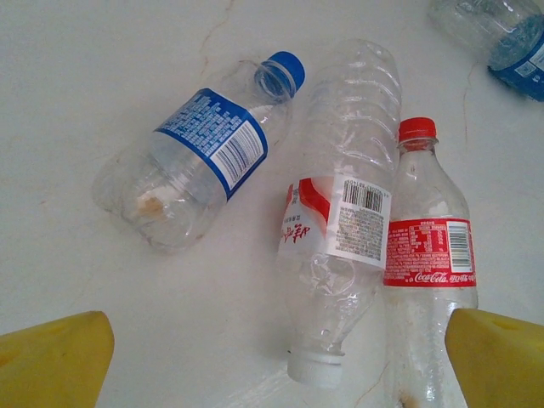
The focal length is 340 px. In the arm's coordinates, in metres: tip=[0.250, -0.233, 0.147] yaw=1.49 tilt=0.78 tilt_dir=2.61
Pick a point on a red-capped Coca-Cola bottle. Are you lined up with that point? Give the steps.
Red-capped Coca-Cola bottle: pixel (429, 280)
Where the gripper would land if it went straight down: (195, 304)
Error right in the image: about 0.140 m
Error up in the image: about 0.012 m
Image right, in the arm's axes = (cos(yaw), sin(yaw)) = (cos(1.49), sin(1.49)) = (0.081, 0.997)
Image up, in the arm's axes = (-sin(yaw), cos(yaw)) = (-0.997, 0.081)
Move = error right * image right + error up * image up = 0.140 * (0.081, 0.997) + 0.012 * (-0.997, 0.081) = (-0.001, 0.141) m
New position = tip + move = (0.250, -0.233) + (-0.001, 0.141) = (0.249, -0.092) m
Distance to move = sqrt((-0.001)^2 + 0.141^2) = 0.141 m
Lined up (within 0.02 m)? 0.141 >= 0.02, so no
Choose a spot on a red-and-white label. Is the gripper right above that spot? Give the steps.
Red-and-white label: pixel (429, 251)
Where the gripper would land if it went straight down: (195, 304)
Error right in the image: about 0.142 m
Error up in the image: about 0.032 m
Image right, in the arm's axes = (cos(yaw), sin(yaw)) = (cos(1.49), sin(1.49)) = (0.081, 0.997)
Image up, in the arm's axes = (-sin(yaw), cos(yaw)) = (-0.997, 0.081)
Move = error right * image right + error up * image up = 0.142 * (0.081, 0.997) + 0.032 * (-0.997, 0.081) = (-0.020, 0.144) m
New position = tip + move = (0.250, -0.233) + (-0.020, 0.144) = (0.230, -0.089) m
Distance to move = sqrt((-0.020)^2 + 0.144^2) = 0.145 m
Lined up (within 0.02 m)? 0.145 >= 0.02, so no
